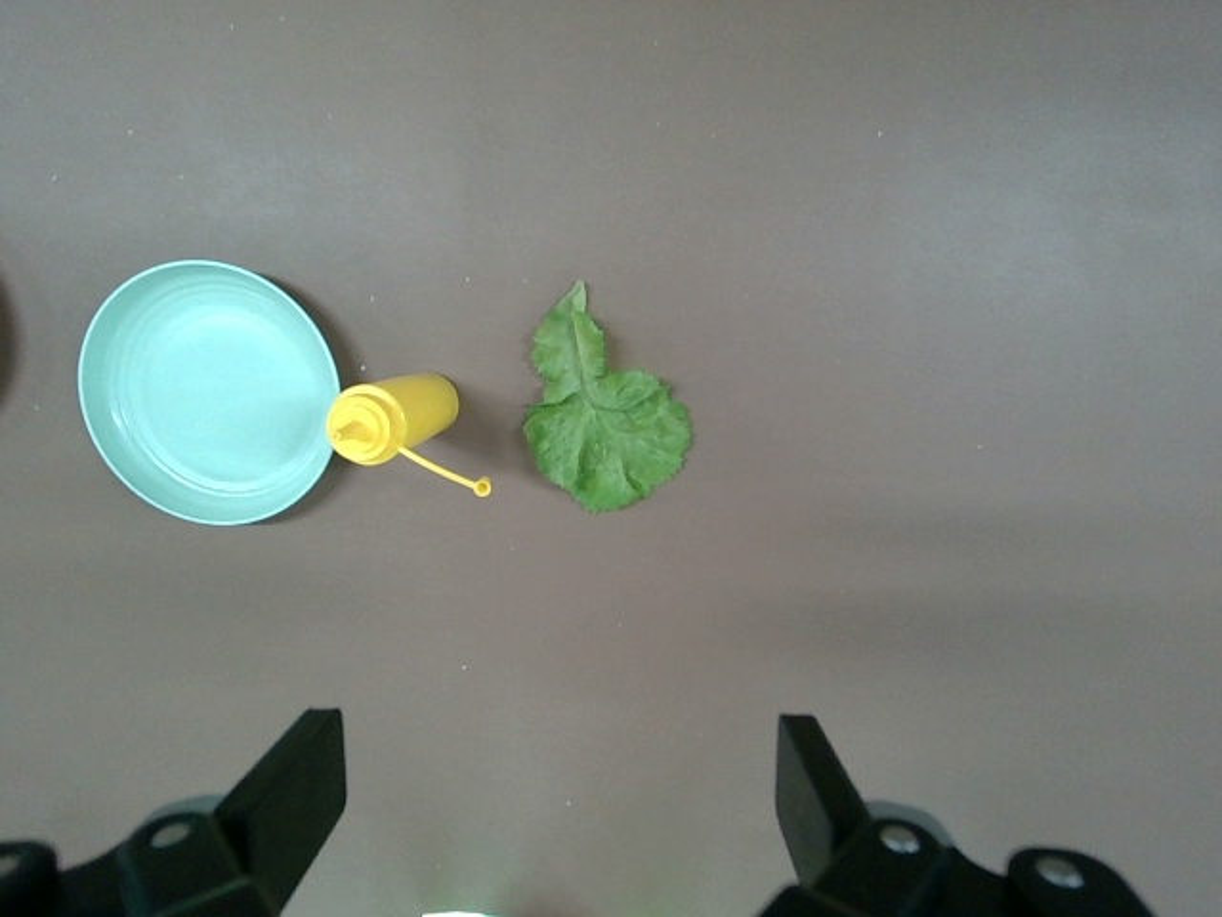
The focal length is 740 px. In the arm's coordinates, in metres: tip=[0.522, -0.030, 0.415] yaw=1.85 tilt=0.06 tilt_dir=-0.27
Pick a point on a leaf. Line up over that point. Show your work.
Leaf: at (608, 434)
Going straight down, the gripper lands at: (611, 452)
Error right in the image ≈ -0.002 m
Error up in the image ≈ 0.013 m
Image right, in the arm's axes = (cos(yaw), sin(yaw)) = (cos(1.85), sin(1.85)) = (-0.276, 0.961)
Image up, in the arm's axes = (-sin(yaw), cos(yaw)) = (-0.961, -0.276)
Move = error right × image right + error up × image up = -0.002 × (-0.276, 0.961) + 0.013 × (-0.961, -0.276) = (-0.012, -0.006) m
Goal = tip + move = (0.522, -0.030) + (-0.012, -0.006) = (0.510, -0.036) m
Length of the move = √((-0.012)² + (-0.006)²) = 0.013 m
Lined up before moving (within 0.02 m)? 0.013 < 0.02, so yes
